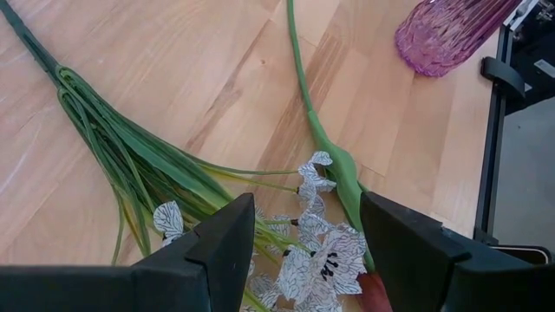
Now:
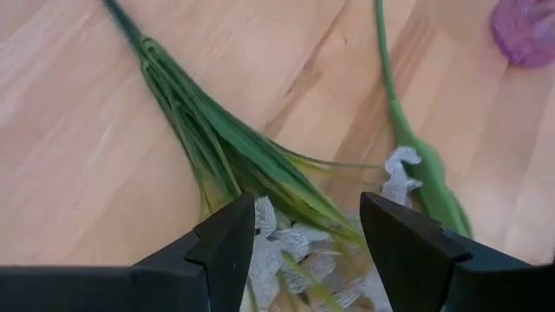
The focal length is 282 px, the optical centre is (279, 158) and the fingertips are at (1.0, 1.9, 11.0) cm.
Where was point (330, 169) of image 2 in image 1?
[249, 177]
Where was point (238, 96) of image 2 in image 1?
[161, 117]
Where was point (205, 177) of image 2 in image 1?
[121, 191]
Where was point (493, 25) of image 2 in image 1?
[397, 43]
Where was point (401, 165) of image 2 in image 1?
[314, 168]
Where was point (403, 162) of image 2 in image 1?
[315, 165]
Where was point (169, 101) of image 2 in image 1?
[84, 124]
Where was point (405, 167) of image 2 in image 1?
[318, 170]
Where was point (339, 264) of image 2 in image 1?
[260, 266]
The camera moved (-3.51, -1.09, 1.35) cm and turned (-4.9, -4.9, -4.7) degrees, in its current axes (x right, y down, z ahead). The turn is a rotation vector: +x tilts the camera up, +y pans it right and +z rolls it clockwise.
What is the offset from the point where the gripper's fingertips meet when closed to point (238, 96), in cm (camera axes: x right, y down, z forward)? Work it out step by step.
Match in image 1: (161, 117)
Lens distortion: small
Corrected for the turn = (161, 117) rotated by (4.9, 4.9, 4.7) degrees = (191, 85)
Parallax in x = 191 - 238 = -47 px
Pixels from centre = 191 - 279 = -88 px
Depth = (focal length * move right - pixels from centre * move ahead) / parallax = (282 * (-3.51) - (-88) * 1.35) / (-47) = (-989.82 - (-118.8)) / (-47) = -871.02 / (-47) = 18.5 cm
Right of the camera = (x - centre x) * depth / focal length = (238 - 279) * 18.5 / 282 = -2.7 cm
Down from the camera = (y - centre y) * depth / focal length = (96 - 158) * 18.5 / 282 = -4.1 cm
Offset = (right, down, depth) - fingertips = (-2.7, -4.1, 18.5) - (1.0, 1.9, 11.0) = (-3.7, -6.0, 7.5) cm
Is that point where the fingertips would close? no
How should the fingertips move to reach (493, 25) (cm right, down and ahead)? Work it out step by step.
Match in image 1: (397, 43)
Lens distortion: small
Corrected for the turn = (397, 43) rotated by (4.9, 4.9, 4.7) degrees = (443, 20)
Parallax in x = 443 - 493 = -50 px
Pixels from centre = 443 - 279 = 164 px
Depth = (focal length * move right - pixels from centre * move ahead) / parallax = (282 * (-3.51) - 164 * 1.35) / (-50) = (-989.82 - 221.4) / (-50) = -1211.22 / (-50) = 24.2 cm
Right of the camera ≈ 18.6 cm
Down from the camera ≈ -11.6 cm
Offset = (right, down, depth) - fingertips = (18.6, -11.6, 24.2) - (1.0, 1.9, 11.0) = (17.6, -13.5, 13.2) cm
Is that point where the fingertips would close? no
